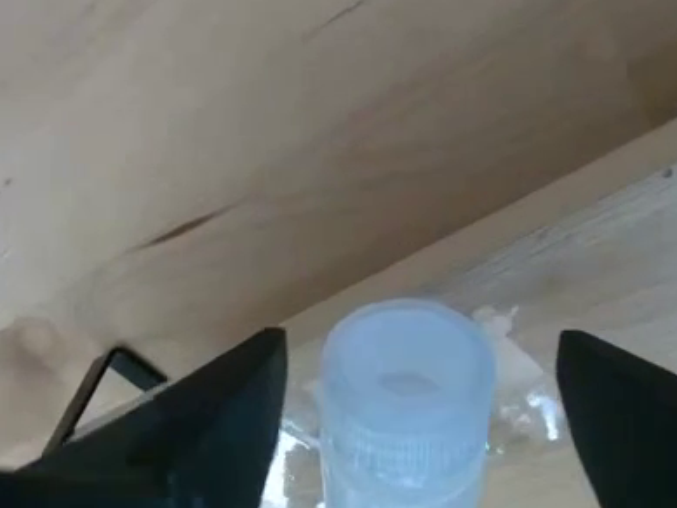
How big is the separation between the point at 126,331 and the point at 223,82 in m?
0.10

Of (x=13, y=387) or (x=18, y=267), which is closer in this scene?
(x=18, y=267)

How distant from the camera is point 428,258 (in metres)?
0.12

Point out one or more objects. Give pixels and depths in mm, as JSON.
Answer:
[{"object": "pale cap", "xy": [404, 420], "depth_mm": 98}]

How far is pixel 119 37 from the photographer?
13.3 cm

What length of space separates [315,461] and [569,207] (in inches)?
3.76

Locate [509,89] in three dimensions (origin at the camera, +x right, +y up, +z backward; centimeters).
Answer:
(4.0, 3.8, -13.0)

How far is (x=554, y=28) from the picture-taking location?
0.12 metres

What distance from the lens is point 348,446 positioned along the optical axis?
10.3cm

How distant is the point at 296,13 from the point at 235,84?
23 millimetres

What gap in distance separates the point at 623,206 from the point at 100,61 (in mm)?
120

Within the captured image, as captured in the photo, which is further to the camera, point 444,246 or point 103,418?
point 103,418

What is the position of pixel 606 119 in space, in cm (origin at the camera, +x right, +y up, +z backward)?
(6.4, 3.2, -13.1)

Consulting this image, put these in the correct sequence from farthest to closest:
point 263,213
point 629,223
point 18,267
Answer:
point 18,267 → point 263,213 → point 629,223

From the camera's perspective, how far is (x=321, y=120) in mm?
140

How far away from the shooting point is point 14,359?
21.1 centimetres

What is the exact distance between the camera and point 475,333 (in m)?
0.10

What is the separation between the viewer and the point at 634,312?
11.0 cm
